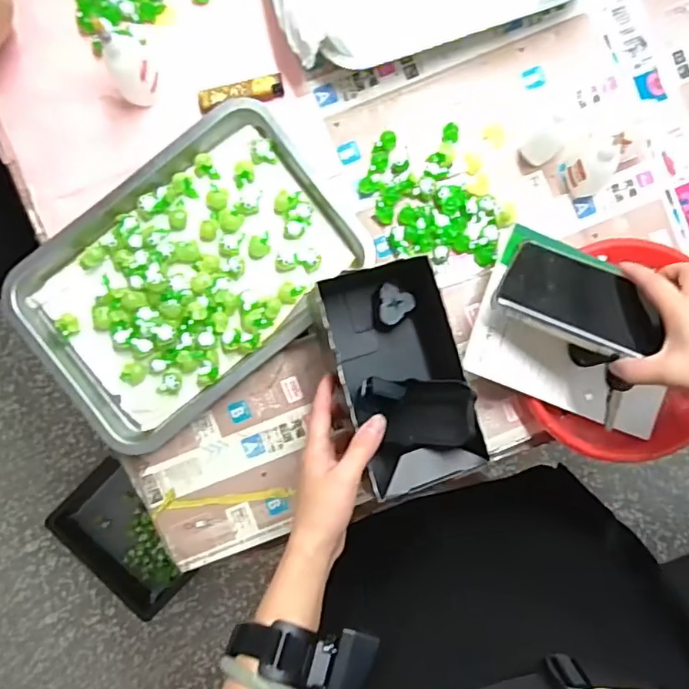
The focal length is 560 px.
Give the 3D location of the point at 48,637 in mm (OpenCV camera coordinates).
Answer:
(-743, 740, 1408)

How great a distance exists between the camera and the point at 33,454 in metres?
1.39

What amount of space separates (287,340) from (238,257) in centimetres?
9.2

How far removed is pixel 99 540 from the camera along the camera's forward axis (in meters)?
1.34

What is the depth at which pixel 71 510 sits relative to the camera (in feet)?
4.37

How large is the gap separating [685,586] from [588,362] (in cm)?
73.5

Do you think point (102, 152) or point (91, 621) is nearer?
point (102, 152)

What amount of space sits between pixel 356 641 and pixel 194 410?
26.7cm

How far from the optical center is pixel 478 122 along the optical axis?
54.9cm

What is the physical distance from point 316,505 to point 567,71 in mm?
467

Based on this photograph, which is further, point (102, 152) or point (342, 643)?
point (102, 152)

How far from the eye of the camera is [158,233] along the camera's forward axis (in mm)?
547

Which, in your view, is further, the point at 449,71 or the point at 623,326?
the point at 449,71

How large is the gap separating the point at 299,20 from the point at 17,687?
1.67 meters

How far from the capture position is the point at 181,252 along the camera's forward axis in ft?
1.79

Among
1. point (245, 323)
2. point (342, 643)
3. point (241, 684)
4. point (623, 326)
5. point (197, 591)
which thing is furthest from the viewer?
point (197, 591)

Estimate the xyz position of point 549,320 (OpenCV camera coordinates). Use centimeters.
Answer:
(16.7, -1.9, 44.9)

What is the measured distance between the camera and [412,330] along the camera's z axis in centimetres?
52.5

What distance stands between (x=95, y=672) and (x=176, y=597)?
30.3cm

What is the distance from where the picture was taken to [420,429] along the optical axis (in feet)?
1.56

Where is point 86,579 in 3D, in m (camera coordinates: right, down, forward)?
(-0.639, 0.585, 1.392)

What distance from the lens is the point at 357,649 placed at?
0.38 meters

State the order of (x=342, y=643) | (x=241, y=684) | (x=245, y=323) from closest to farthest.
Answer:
(x=241, y=684), (x=342, y=643), (x=245, y=323)
